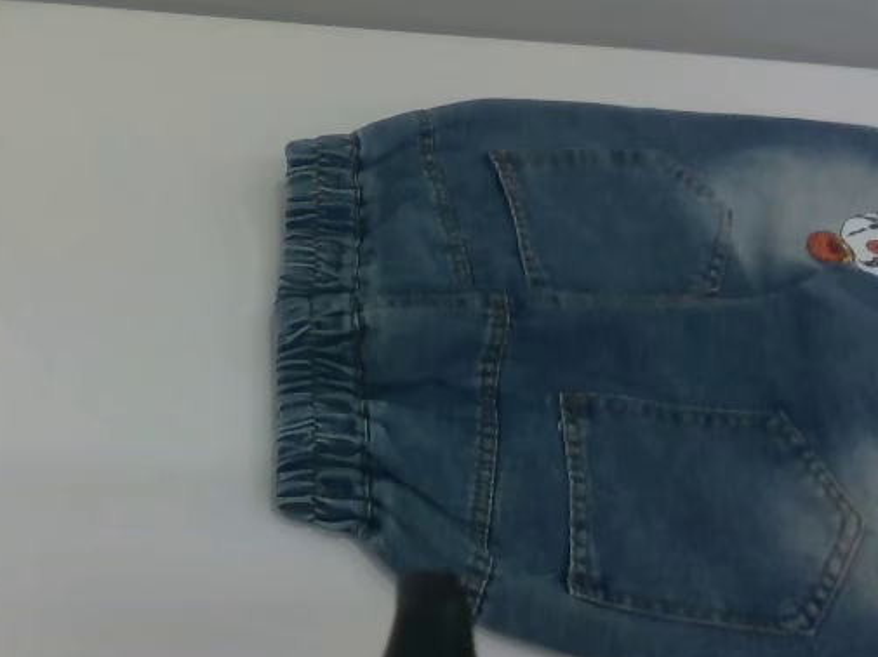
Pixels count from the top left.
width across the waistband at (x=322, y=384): 0.040 m.
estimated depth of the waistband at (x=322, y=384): 0.520 m.
